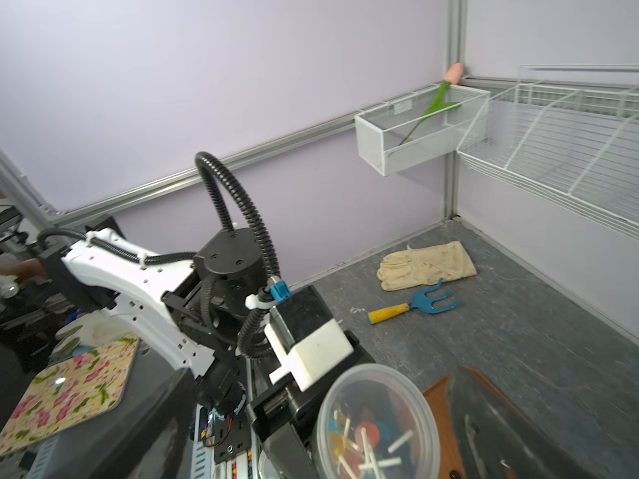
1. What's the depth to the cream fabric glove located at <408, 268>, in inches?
~29.5 in
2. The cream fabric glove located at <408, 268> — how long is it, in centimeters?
~24.5 cm
